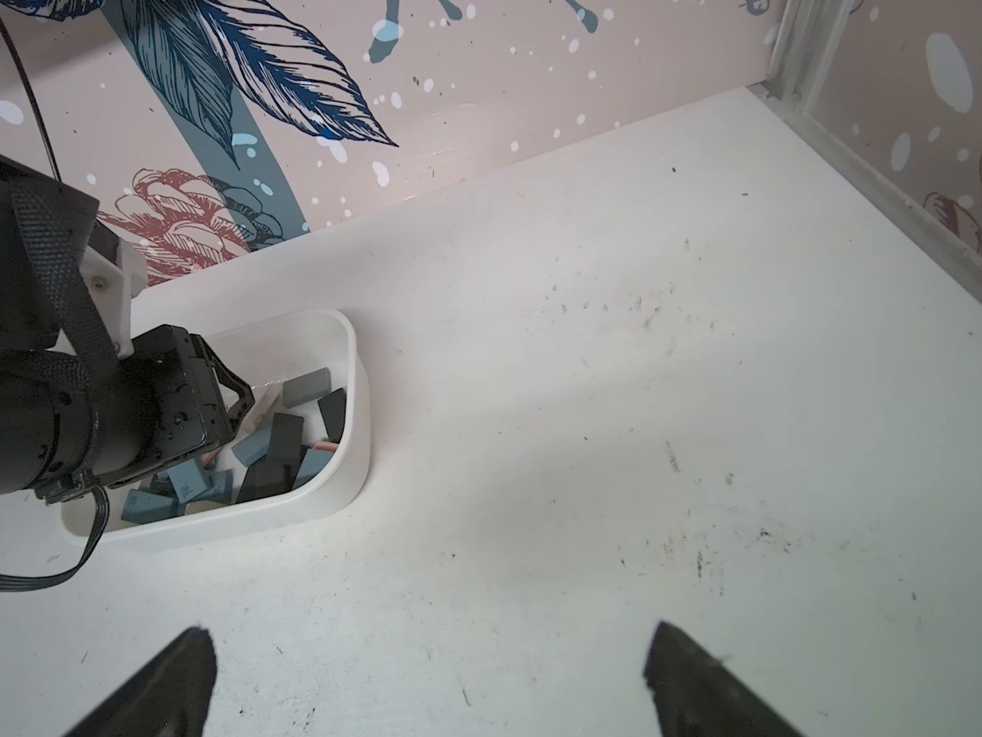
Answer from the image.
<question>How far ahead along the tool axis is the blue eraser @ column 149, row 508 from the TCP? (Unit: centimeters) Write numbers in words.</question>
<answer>twenty-three centimetres</answer>
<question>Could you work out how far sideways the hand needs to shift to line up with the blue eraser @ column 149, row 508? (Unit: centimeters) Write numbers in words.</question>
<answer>left: twenty-four centimetres</answer>
